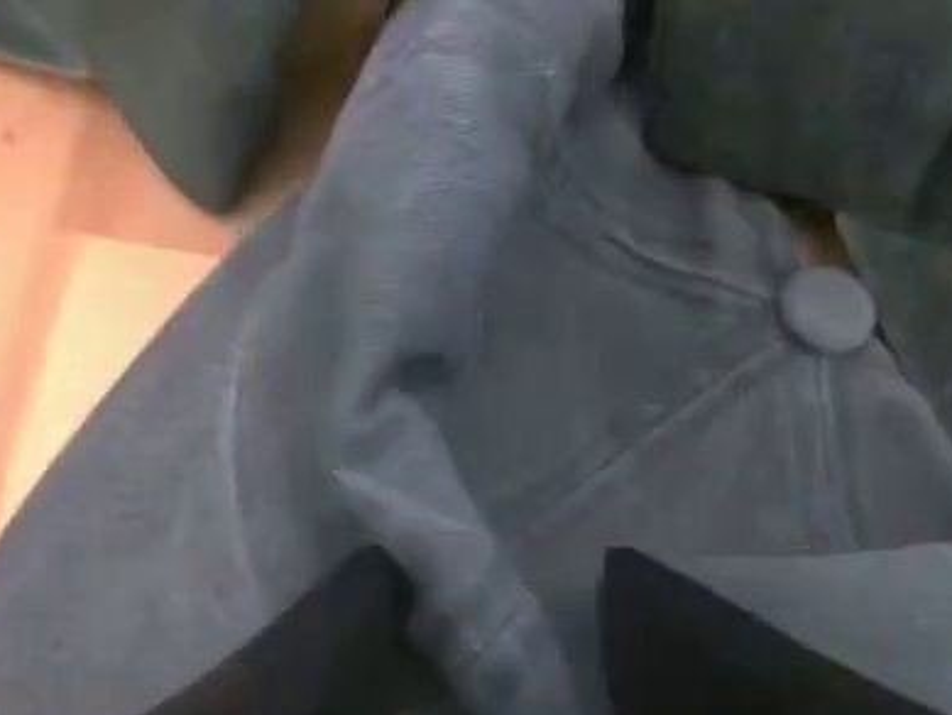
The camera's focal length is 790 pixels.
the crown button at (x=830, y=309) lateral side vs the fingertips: right
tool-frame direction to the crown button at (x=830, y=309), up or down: up
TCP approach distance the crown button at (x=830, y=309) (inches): 2
